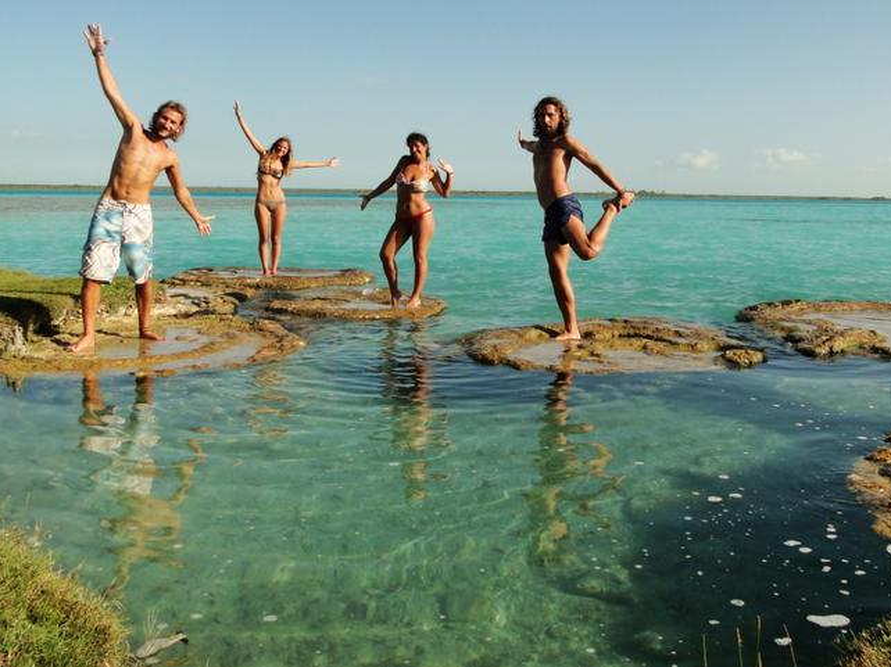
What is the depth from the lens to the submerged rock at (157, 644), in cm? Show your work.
Opposite edges: (134, 656), (184, 633)
Physical size across the view ≈ 21.2 cm
Size in the image = √((184 − 134)² + (656 − 633)²) = 55 px
Focal length ≈ 810 px
Distance = focal length × physical size ÷ size in the image = 810 × 21.2 ÷ 55 = 312.2 cm
